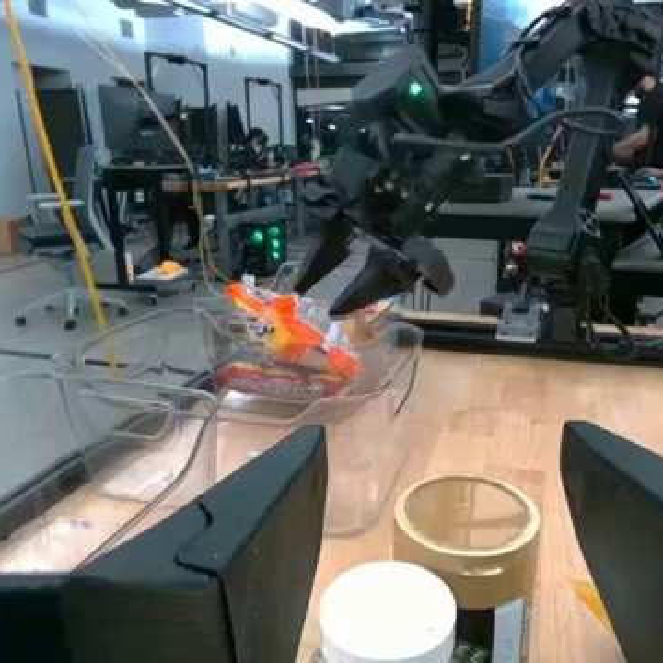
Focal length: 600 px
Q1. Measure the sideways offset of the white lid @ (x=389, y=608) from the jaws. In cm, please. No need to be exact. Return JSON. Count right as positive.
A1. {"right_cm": -1}

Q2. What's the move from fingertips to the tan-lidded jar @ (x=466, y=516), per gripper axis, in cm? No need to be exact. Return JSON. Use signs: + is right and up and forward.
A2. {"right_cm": 2, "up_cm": -10, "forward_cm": 11}

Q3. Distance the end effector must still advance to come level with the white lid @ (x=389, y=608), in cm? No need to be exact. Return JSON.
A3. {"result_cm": 5}

